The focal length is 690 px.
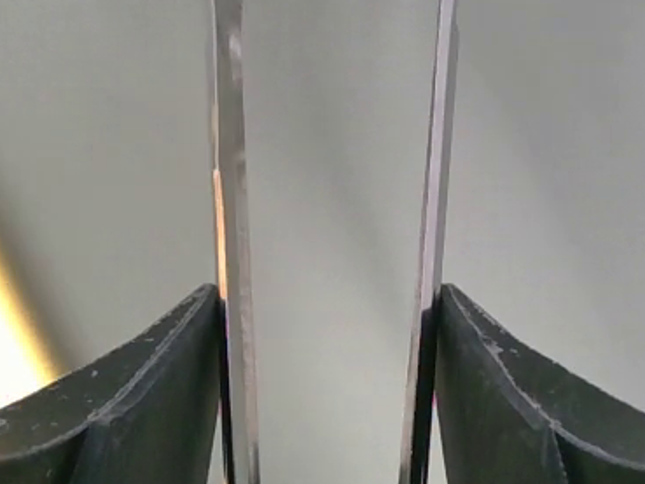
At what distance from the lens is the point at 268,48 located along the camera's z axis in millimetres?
226

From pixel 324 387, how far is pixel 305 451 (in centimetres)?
2.8

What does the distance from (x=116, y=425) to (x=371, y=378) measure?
0.598 ft

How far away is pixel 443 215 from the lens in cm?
23.4

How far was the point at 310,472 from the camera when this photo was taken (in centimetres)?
26.6

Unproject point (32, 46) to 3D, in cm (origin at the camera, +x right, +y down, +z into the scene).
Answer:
(-10.0, -6.8, 23.5)

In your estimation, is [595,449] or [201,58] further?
[201,58]

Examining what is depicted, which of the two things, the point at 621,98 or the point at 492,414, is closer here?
the point at 492,414

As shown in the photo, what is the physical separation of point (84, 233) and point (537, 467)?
211mm

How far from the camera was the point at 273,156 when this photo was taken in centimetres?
23.5

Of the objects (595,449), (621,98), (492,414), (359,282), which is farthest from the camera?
(359,282)

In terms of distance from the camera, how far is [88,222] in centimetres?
25.0

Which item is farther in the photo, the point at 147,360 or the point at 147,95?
the point at 147,95

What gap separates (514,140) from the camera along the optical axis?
22.4cm

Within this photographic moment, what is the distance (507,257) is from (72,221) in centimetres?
15.6

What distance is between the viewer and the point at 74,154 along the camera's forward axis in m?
0.244

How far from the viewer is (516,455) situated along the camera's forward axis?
0.267 feet

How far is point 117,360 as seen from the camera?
0.331 feet

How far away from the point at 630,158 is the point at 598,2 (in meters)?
0.051

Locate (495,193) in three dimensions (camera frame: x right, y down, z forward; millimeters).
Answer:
(59, -17, 229)

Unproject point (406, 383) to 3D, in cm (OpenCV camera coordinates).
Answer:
(3.0, 5.1, 24.9)

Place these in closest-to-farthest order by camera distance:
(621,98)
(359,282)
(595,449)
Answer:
1. (595,449)
2. (621,98)
3. (359,282)

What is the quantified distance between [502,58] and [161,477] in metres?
0.172
